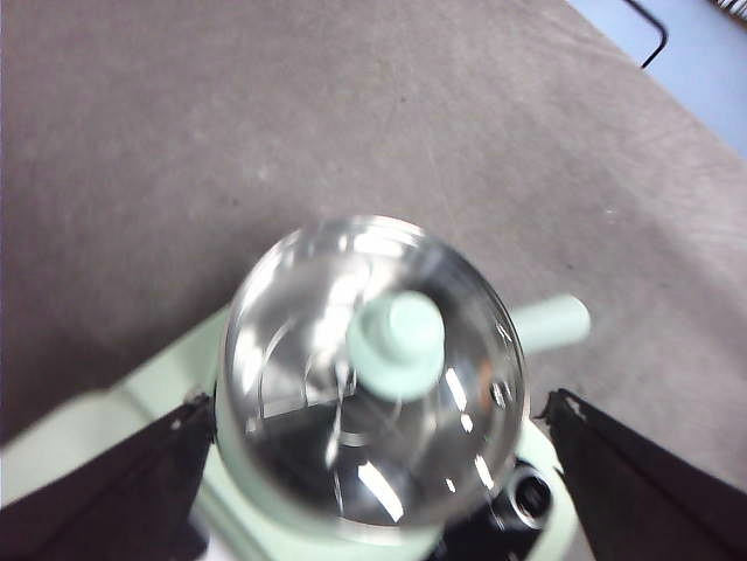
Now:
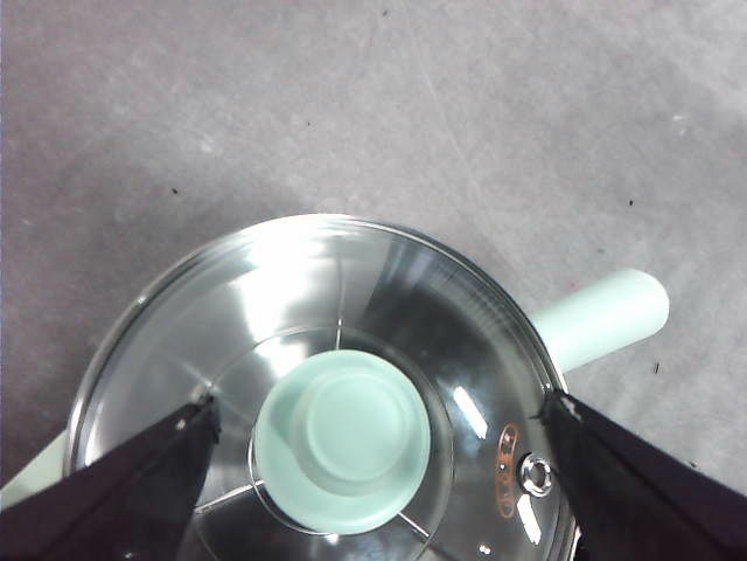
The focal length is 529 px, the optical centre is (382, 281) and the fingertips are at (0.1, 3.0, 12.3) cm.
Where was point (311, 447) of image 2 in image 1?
[392, 329]
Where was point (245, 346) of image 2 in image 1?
[321, 304]
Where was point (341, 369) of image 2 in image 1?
[406, 299]
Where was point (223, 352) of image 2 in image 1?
[308, 305]
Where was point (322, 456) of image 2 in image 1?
[400, 333]
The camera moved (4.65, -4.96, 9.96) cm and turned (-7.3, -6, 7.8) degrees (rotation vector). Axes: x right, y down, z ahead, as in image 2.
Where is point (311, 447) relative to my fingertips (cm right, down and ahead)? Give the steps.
Same point in image 1: (392, 329)
Lens distortion: small
Without the rotation = (392, 329) rotated by (7.3, 6, -7.8) degrees = (449, 256)
Disparity in y = 256 - 447 = -191 px
Pixels from centre = 256 - 281 = -25 px
Depth = (focal length * move down - pixels from centre * move ahead) / disparity = (529 * (-4.96) - (-25) * 9.96) / (-191) = (-2623.84 - (-249)) / (-191) = -2374.84 / (-191) = 12.4 cm
Right of the camera = (x - centre x) * depth / focal length = (311 - 382) * 12.4 / 529 = -1.7 cm
Down from the camera = (y - centre y) * depth / focal length = (447 - 281) * 12.4 / 529 = 3.9 cm
From the fingertips = (right, down, depth) - fingertips = (-1.7, 3.9, 12.4) - (0.1, 3.0, 12.3) = (-1.8, 0.9, 0.1) cm
Is that point where the fingertips would close? yes
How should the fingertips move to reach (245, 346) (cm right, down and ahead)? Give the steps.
Same point in image 1: (321, 304)
Lens distortion: small
Without the rotation = (321, 304) rotated by (7.3, 6, -7.8) degrees = (376, 241)
Disparity in x = 376 - 245 = 131 px
Pixels from centre = 376 - 382 = -6 px
Depth = (focal length * move right - pixels from centre * move ahead) / disparity = (529 * 4.65 - (-6) * 9.96) / 131 = (2459.85 - (-59.76)) / 131 = 2519.61 / 131 = 19.2 cm
Right of the camera = (x - centre x) * depth / focal length = (245 - 382) * 19.2 / 529 = -5.0 cm
Down from the camera = (y - centre y) * depth / focal length = (346 - 281) * 19.2 / 529 = 2.4 cm
From the fingertips = (right, down, depth) - fingertips = (-5.0, 2.4, 19.2) - (0.1, 3.0, 12.3) = (-5.1, -0.6, 6.9) cm
Is that point where the fingertips would close? no
